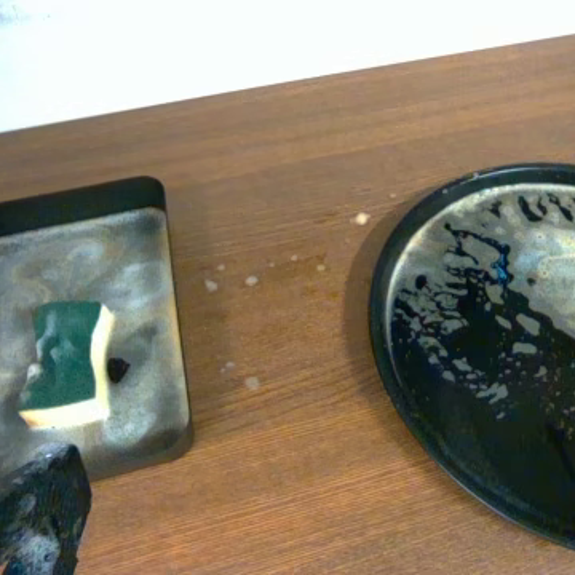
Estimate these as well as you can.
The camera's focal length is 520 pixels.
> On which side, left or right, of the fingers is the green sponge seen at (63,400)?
left
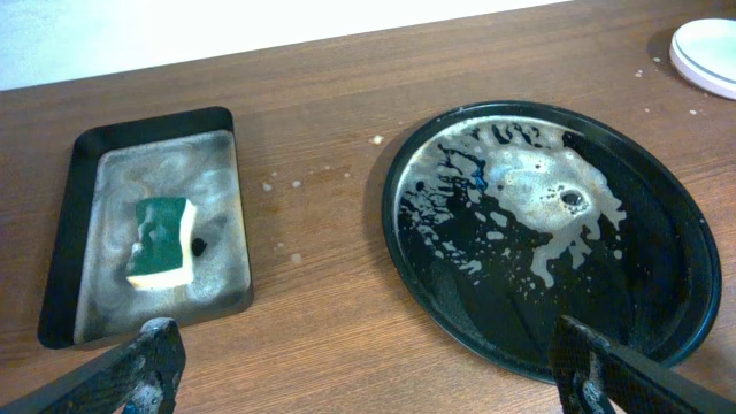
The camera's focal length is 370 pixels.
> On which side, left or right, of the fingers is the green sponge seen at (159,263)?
left
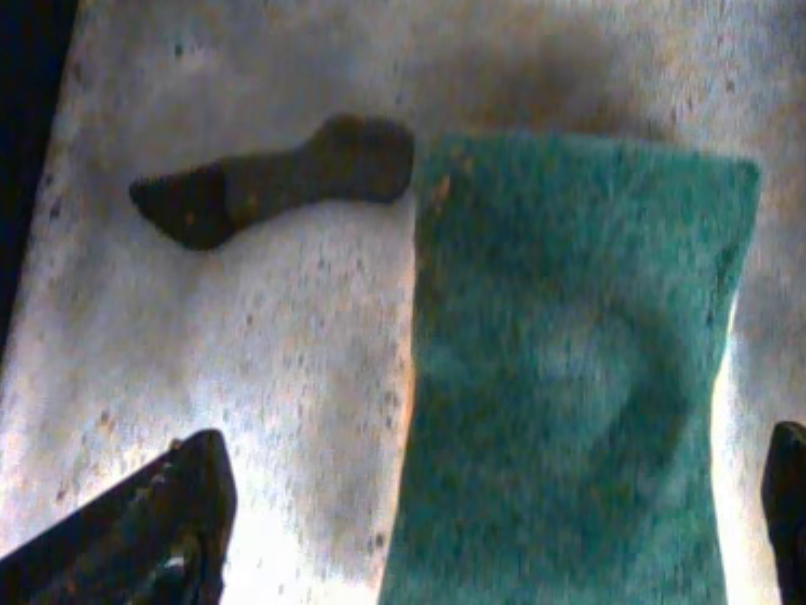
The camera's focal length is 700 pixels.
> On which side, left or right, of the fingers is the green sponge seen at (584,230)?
right
